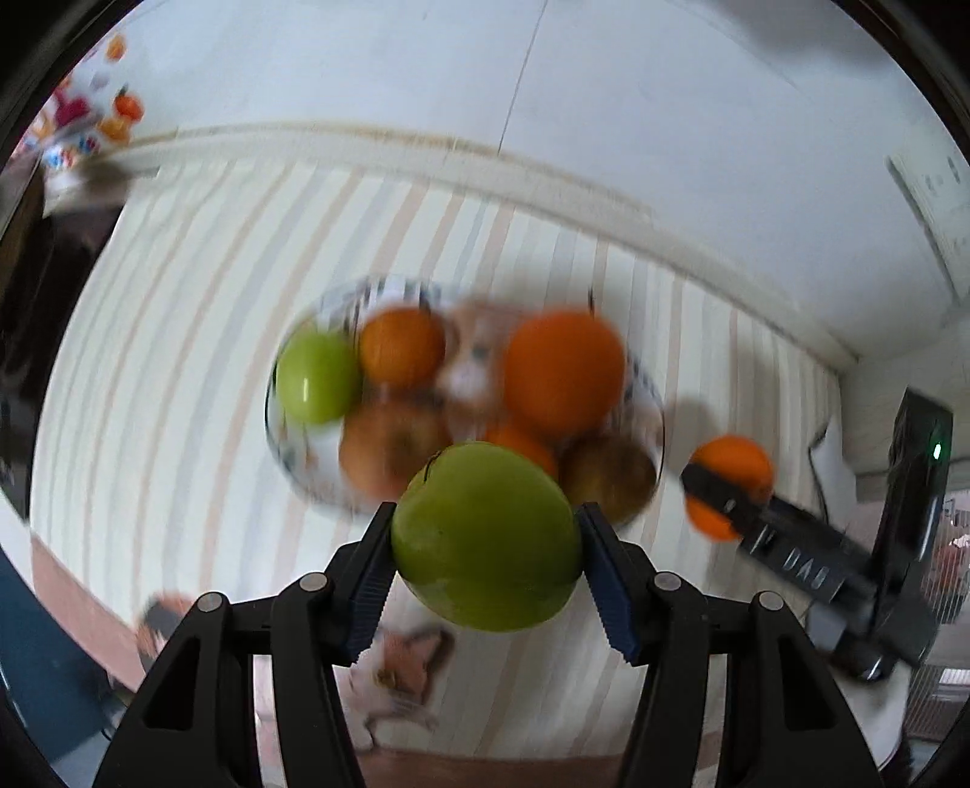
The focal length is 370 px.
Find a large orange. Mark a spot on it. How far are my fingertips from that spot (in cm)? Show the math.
Where the fingertips would meet: pixel (486, 508), depth ≈ 13.1 cm
Large orange: pixel (564, 369), depth ≈ 19.3 cm
Ahead = object depth - fingertip depth = 19.3 - 13.1 = 6.2 cm
Right of the fingertips ≈ 4.1 cm
Down from the fingertips ≈ -5.7 cm
Distance = √(ahead² + right² + down²) = √(6.2² + 4.1² + (-5.7)²) = 9.4 cm
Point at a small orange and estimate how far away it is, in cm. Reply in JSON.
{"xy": [401, 347], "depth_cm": 20.0}
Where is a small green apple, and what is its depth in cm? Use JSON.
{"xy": [315, 385], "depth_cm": 18.5}
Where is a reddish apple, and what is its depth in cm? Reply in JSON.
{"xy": [391, 443], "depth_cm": 17.7}
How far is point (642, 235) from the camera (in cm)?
29.1
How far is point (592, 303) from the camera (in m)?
0.29
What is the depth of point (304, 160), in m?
0.27
